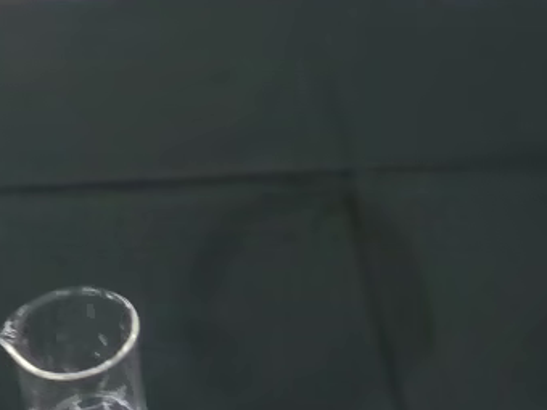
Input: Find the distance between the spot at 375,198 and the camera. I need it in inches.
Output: 29.5in
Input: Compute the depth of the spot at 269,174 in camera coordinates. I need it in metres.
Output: 0.770m
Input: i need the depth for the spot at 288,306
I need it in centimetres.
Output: 65.8cm
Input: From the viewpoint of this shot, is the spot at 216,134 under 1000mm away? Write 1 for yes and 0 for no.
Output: 1
